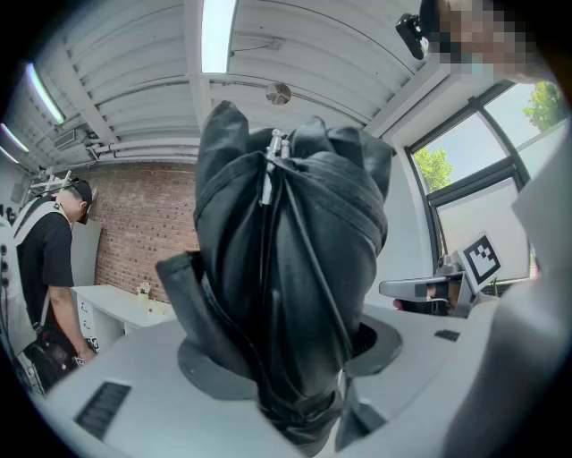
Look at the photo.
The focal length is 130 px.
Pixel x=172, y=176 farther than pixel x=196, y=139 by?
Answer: Just about 25.5 centimetres.
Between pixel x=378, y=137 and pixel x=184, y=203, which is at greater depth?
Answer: Pixel x=184, y=203 is the farther one.
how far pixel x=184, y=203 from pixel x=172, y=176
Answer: Somewhere around 49.3 centimetres.
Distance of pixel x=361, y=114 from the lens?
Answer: Its depth is about 116.1 centimetres.
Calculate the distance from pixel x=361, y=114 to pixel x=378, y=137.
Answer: Straight line: 33.8 centimetres.
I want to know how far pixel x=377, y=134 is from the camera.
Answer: That's 116.6 centimetres.
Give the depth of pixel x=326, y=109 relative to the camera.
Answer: I'd say 119.0 centimetres.
